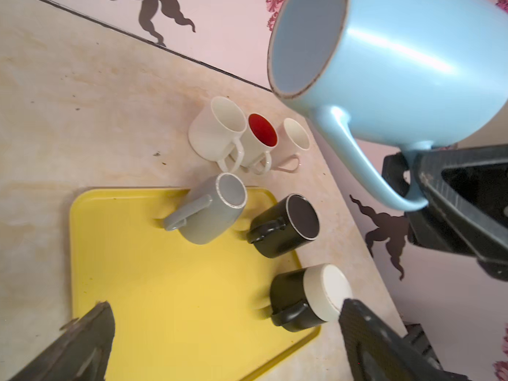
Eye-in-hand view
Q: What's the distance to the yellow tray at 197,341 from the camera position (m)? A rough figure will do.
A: approximately 0.32 m
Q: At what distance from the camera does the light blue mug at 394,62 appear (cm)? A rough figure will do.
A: approximately 10 cm
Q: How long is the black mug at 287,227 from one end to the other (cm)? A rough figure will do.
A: approximately 12 cm
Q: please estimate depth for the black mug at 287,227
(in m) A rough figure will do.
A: approximately 0.39 m
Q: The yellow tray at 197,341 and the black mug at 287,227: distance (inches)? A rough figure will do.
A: approximately 8 in
